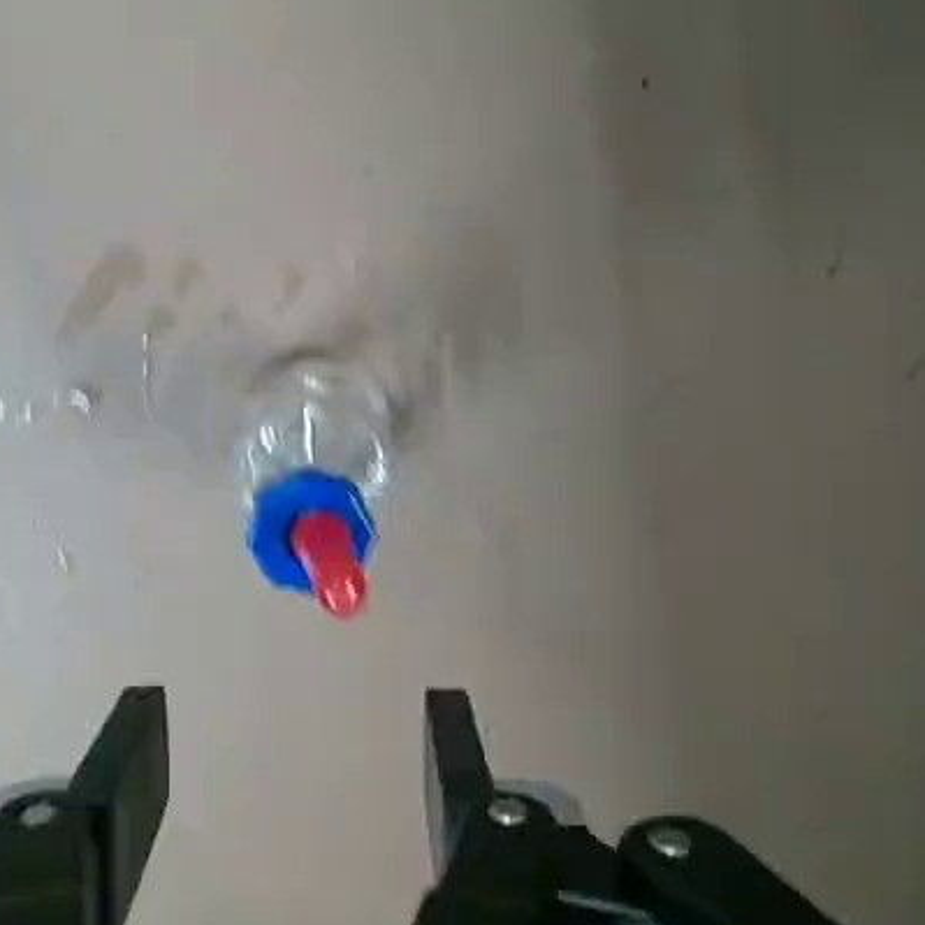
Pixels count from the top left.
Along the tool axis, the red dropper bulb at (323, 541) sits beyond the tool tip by 86 millimetres.
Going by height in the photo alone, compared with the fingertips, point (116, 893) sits lower.
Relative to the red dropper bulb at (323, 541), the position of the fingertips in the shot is lower.
